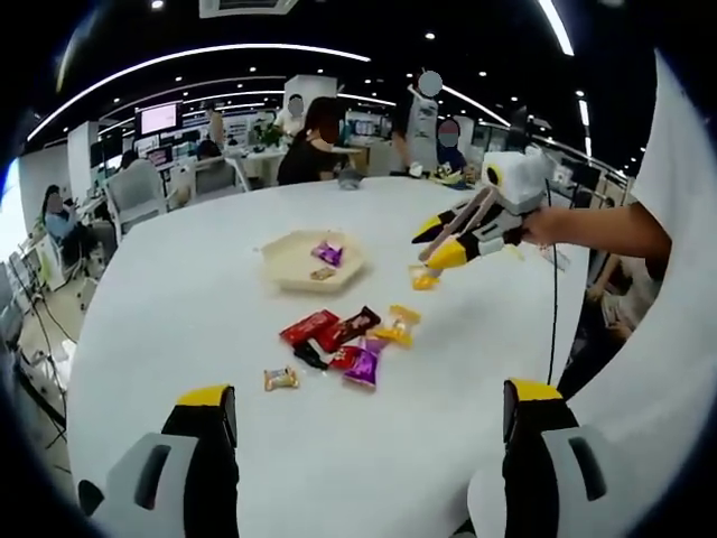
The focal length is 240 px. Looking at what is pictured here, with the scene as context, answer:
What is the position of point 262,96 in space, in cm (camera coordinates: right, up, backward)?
(-258.5, 449.7, -432.1)

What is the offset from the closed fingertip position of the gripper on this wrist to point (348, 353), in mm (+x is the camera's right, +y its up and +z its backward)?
(-18, -47, -160)

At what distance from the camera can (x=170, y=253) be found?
0.47 m

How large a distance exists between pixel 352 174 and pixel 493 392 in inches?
37.97

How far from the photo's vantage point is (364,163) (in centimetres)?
447.9

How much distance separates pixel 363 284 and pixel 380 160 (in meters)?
4.79

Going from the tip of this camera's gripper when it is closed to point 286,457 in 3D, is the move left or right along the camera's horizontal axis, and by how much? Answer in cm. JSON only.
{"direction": "left", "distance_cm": 7.6}

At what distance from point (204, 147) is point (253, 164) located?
5.515 ft

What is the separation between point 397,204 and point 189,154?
627.6 cm

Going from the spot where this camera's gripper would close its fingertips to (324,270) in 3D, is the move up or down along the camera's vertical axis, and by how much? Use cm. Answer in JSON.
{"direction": "up", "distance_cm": 5.9}

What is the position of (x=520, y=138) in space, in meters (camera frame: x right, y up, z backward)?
(1.315, 1.160, -1.444)

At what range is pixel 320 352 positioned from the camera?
0.30 metres

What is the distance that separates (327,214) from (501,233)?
559 mm

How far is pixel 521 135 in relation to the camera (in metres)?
1.40

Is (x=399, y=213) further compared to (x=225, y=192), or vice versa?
(x=225, y=192)

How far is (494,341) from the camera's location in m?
0.33

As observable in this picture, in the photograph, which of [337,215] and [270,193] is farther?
[270,193]

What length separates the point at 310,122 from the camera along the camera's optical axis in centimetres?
101.8

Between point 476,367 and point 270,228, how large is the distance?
1.921 ft

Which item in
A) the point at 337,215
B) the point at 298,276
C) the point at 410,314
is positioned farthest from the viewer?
the point at 337,215

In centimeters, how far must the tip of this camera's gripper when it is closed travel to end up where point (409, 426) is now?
15.7

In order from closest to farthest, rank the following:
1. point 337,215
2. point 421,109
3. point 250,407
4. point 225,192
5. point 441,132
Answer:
point 250,407, point 337,215, point 421,109, point 441,132, point 225,192

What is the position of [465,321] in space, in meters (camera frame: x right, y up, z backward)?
(0.167, -0.076, -0.366)

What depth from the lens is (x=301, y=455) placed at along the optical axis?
7.13 inches

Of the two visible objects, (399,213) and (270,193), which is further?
(270,193)

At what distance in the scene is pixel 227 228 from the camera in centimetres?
59.8

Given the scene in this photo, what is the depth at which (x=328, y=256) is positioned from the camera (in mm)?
464
